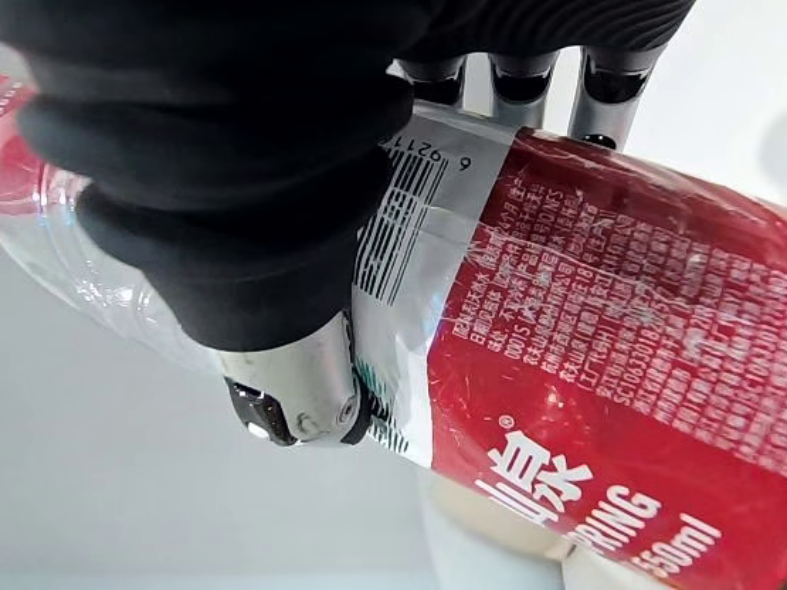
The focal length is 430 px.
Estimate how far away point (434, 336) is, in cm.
7.5
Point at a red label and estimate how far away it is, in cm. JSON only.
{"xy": [667, 359], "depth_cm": 7.2}
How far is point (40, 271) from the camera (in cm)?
11.3
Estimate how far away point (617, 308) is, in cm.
7.3
